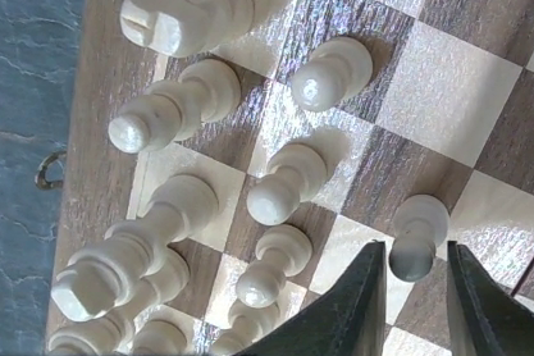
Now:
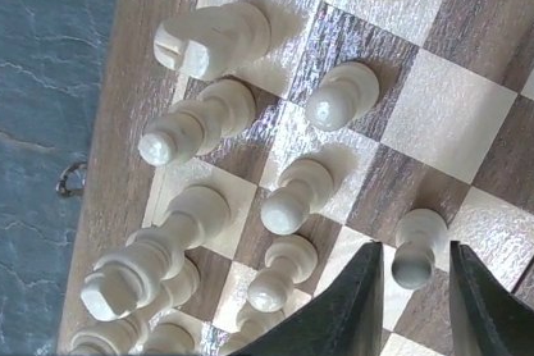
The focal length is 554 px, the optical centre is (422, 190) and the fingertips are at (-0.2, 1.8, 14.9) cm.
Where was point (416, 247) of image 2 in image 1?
[416, 237]
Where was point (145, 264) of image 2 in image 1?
[122, 259]
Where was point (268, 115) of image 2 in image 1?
[254, 97]
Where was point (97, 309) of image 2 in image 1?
[70, 308]
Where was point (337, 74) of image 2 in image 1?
[326, 50]
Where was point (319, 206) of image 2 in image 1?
[311, 194]
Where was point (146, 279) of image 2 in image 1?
[124, 276]
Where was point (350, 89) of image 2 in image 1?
[340, 65]
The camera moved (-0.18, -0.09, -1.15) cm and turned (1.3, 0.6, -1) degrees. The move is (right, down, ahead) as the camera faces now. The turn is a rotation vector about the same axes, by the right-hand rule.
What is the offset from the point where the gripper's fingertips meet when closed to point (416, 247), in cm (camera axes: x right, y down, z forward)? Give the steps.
Match in image 1: (416, 237)
Lens distortion: small
With the camera's turn undone = (416, 237) rotated by (-1.3, -0.6, 1) degrees = (409, 250)
Disparity in x = 409 - 416 = -7 px, too small to triangulate
Estimated depth ~ 15.1 cm
Right of the camera = (x - centre x) * depth / focal length = (416 - 422) * 15.1 / 554 = -0.2 cm
Down from the camera = (y - centre y) * depth / focal length = (247 - 190) * 15.1 / 554 = 1.6 cm
Offset = (right, down, depth) - fingertips = (-0.2, 1.6, 15.1) - (-0.2, 1.8, 14.9) = (0.0, -0.2, 0.2) cm
Between the fingers? yes
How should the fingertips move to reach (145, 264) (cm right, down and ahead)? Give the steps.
Match in image 1: (122, 259)
Lens distortion: small
With the camera's turn undone = (122, 259) rotated by (-1.3, -0.6, 1) degrees = (112, 267)
Disparity in x = 112 - 145 = -33 px
Pixels from centre = 112 - 422 = -310 px
Depth = (focal length * move right - pixels from centre * move ahead) / disparity = (554 * (-0.18) - (-310) * (-1.15)) / (-33) = (-99.72 - 356.5) / (-33) = -456.22 / (-33) = 13.8 cm
Right of the camera = (x - centre x) * depth / focal length = (145 - 422) * 13.8 / 554 = -6.9 cm
Down from the camera = (y - centre y) * depth / focal length = (264 - 190) * 13.8 / 554 = 1.8 cm
Offset = (right, down, depth) - fingertips = (-6.9, 1.8, 13.8) - (-0.2, 1.8, 14.9) = (-6.7, 0.0, -1.1) cm
Between the fingers? no
